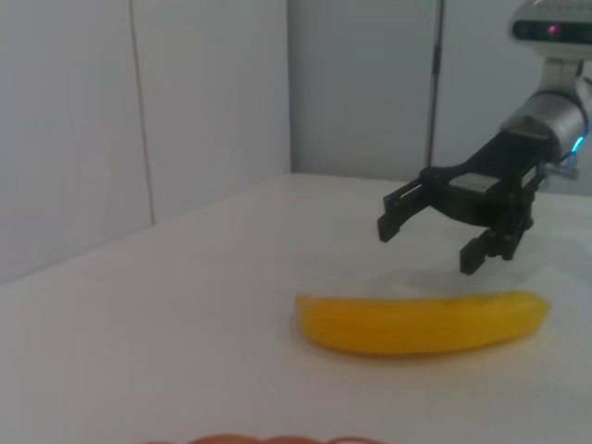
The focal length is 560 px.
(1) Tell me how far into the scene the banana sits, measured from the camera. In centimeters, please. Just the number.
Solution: 38.1
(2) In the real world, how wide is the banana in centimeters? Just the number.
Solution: 3.7
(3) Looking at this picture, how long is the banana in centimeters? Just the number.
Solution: 17.9
